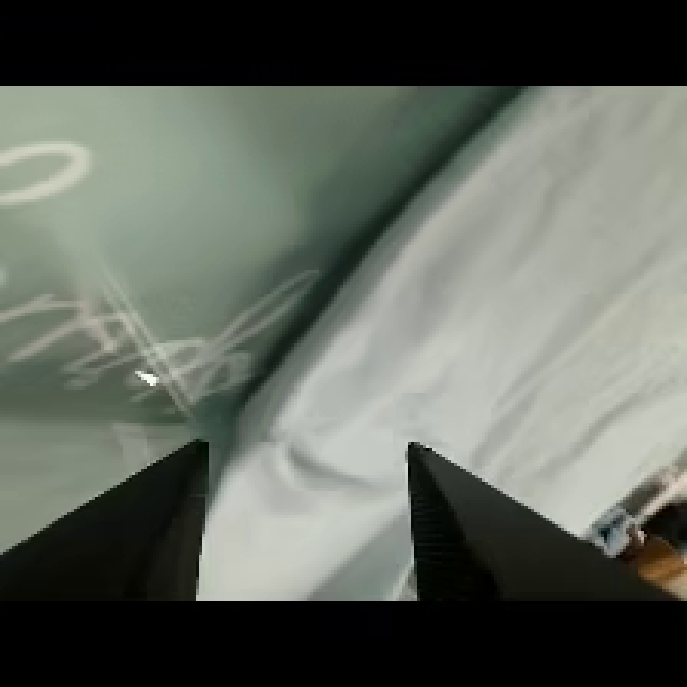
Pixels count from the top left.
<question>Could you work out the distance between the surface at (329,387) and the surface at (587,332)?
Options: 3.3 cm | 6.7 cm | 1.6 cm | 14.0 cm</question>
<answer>14.0 cm</answer>
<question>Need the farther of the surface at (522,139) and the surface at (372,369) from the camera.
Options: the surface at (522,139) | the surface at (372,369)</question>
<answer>the surface at (372,369)</answer>
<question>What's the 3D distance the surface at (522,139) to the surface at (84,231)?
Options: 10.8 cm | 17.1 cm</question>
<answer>10.8 cm</answer>
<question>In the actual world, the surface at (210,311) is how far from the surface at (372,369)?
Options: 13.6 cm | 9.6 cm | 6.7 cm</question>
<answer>6.7 cm</answer>
